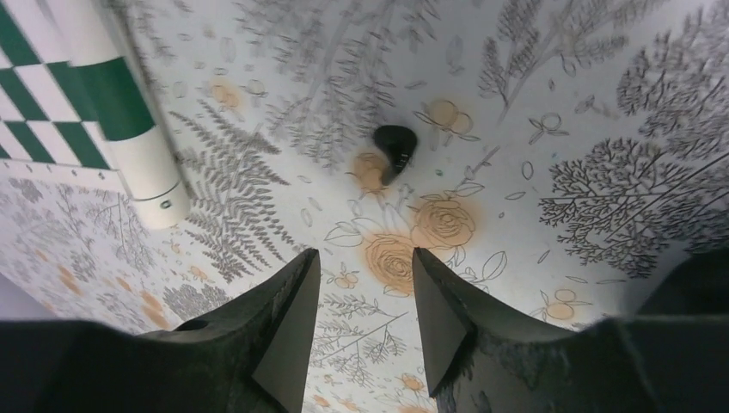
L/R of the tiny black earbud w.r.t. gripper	right
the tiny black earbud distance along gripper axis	35 mm
